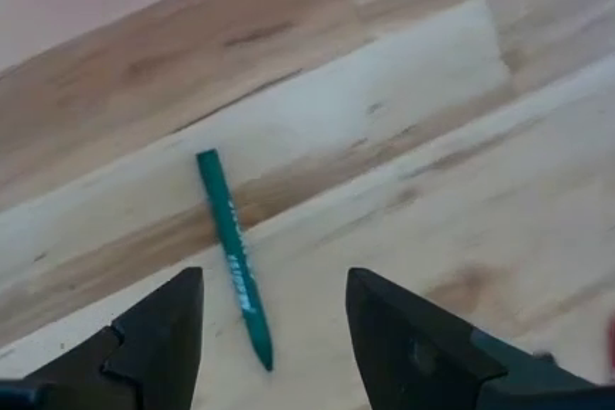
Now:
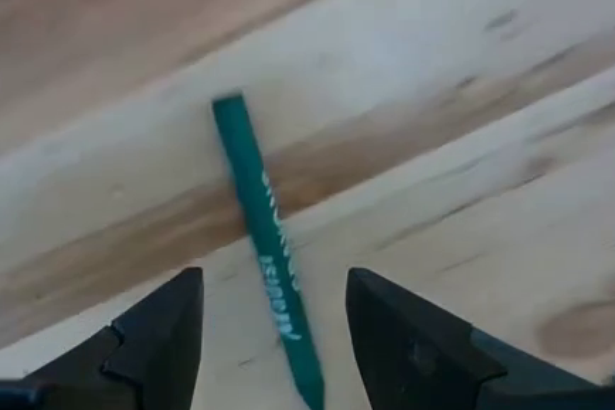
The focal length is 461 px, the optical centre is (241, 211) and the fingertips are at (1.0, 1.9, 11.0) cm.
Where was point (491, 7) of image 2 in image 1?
[368, 99]
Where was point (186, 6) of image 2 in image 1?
[179, 95]
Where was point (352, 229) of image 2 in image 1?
[287, 237]
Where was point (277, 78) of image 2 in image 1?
[237, 140]
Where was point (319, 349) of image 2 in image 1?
[269, 320]
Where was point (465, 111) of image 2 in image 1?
[358, 161]
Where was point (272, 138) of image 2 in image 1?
[235, 178]
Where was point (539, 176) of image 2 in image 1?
[409, 202]
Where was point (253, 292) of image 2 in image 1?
[223, 281]
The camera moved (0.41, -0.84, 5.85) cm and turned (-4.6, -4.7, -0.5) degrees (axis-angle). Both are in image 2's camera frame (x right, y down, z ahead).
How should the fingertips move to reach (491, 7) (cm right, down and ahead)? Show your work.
In image 1: (368, 99)
Lens distortion: small
With the camera's turn undone = (368, 99) rotated by (4.6, 4.7, 0.5) degrees = (414, 57)
Disparity in x = 414 − 491 = -77 px
Pixels from centre = 414 − 241 = 173 px
Depth = (focal length × move right − pixels from centre × move ahead) ÷ disparity = (461 × 0.41 − 173 × 5.85) ÷ (-77) = (189.01 − 1012.05) ÷ (-77) = -823.04 ÷ (-77) = 10.7 cm
Right of the camera = (x − centre x) × depth ÷ focal length = (491 − 241) × 10.7 ÷ 461 = 5.8 cm
Down from the camera = (y − centre y) × depth ÷ focal length = (7 − 211) × 10.7 ÷ 461 = -4.7 cm
Offset = (right, down, depth) − fingertips = (5.8, -4.7, 10.7) − (1.0, 1.9, 11.0) = (4.8, -6.6, -0.3) cm
Would the fingertips close on that exact spot? no
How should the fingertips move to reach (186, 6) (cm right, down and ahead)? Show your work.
In image 1: (179, 95)
Lens distortion: small
With the camera's turn undone = (179, 95) rotated by (4.6, 4.7, 0.5) degrees = (217, 55)
Disparity in y = 55 − 6 = 49 px
Pixels from centre = 55 − 211 = -156 px
Depth = (focal length × move down − pixels from centre × move ahead) ÷ disparity = (461 × (-0.84) − (-156) × 5.85) ÷ 49 = (-387.24 − (-912.6)) ÷ 49 = 525.36 ÷ 49 = 10.7 cm
Right of the camera = (x − centre x) × depth ÷ focal length = (186 − 241) × 10.7 ÷ 461 = -1.3 cm
Down from the camera = (y − centre y) × depth ÷ focal length = (6 − 211) × 10.7 ÷ 461 = -4.8 cm
Offset = (right, down, depth) − fingertips = (-1.3, -4.8, 10.7) − (1.0, 1.9, 11.0) = (-2.3, -6.7, -0.3) cm
Would the fingertips close on that exact spot? no
